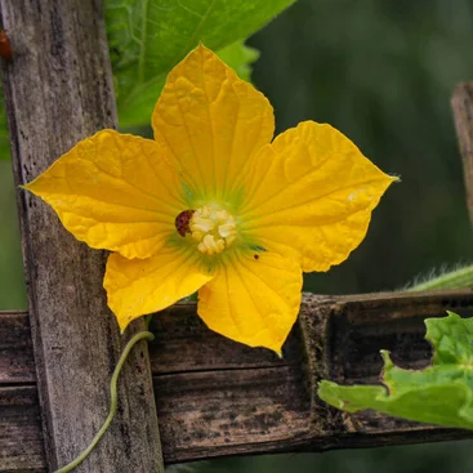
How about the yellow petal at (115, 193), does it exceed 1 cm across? Yes
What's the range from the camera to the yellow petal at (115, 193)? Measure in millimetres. 331 mm
